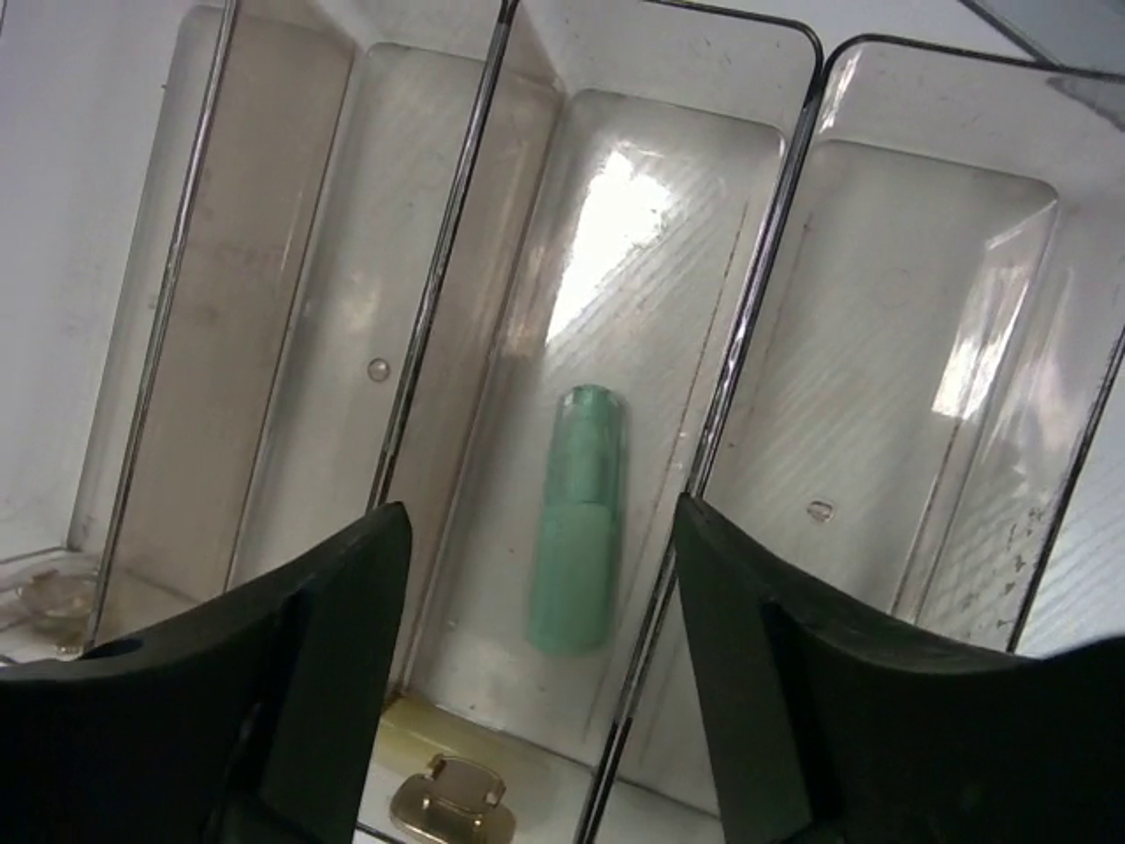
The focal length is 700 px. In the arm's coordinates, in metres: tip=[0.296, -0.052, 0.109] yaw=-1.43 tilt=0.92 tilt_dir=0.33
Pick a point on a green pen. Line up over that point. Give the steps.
Green pen: pixel (575, 526)
Going straight down, the gripper lands at: (610, 491)
Error right in the picture ~ -0.012 m
Error up in the picture ~ -0.011 m
Picture right, in the arm's axes = (cos(yaw), sin(yaw)) = (cos(-1.43), sin(-1.43)) = (0.140, -0.990)
Picture up, in the arm's axes = (-sin(yaw), cos(yaw)) = (0.990, 0.140)
Move = error right * picture right + error up * picture up = -0.012 * (0.140, -0.990) + (-0.011) * (0.990, 0.140) = (-0.013, 0.010) m
Target = tip + move = (0.296, -0.052) + (-0.013, 0.010) = (0.283, -0.042) m
Distance to move = sqrt((-0.013)**2 + 0.010**2) = 0.016 m
Lined up to begin with (within 0.02 m)? 0.016 < 0.02, so yes
